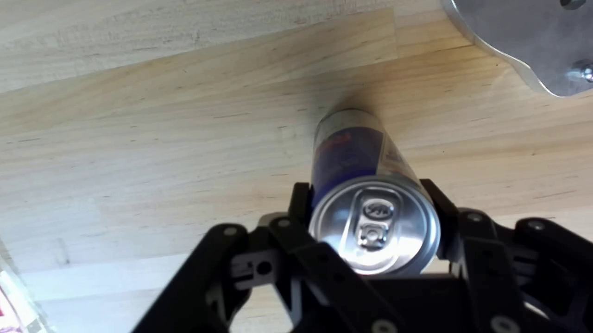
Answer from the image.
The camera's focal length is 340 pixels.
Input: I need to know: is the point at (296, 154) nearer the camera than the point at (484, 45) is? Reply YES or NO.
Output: NO
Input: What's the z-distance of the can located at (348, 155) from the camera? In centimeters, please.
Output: 15.9
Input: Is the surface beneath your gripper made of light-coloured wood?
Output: Yes, it is a light wooden surface with visible grain.
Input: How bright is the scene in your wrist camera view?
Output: Brightly and evenly lit
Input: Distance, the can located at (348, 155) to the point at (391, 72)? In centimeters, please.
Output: 10.7
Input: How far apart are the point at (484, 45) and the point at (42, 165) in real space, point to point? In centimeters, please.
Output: 35.3
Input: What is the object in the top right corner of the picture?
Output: It is a flat grey metal piece with a curved edge and a bolt on it.
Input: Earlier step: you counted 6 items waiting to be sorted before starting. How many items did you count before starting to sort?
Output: 6 items
